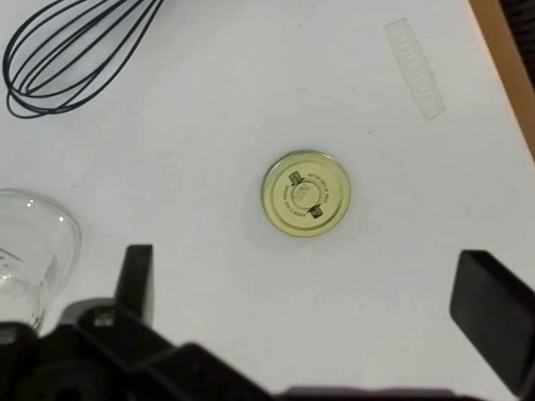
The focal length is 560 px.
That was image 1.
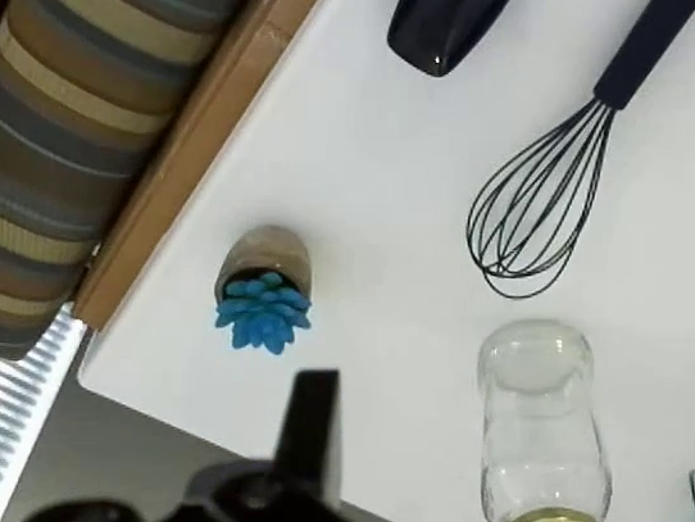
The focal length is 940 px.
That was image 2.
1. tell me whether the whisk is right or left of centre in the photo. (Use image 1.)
left
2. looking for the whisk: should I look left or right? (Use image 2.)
right
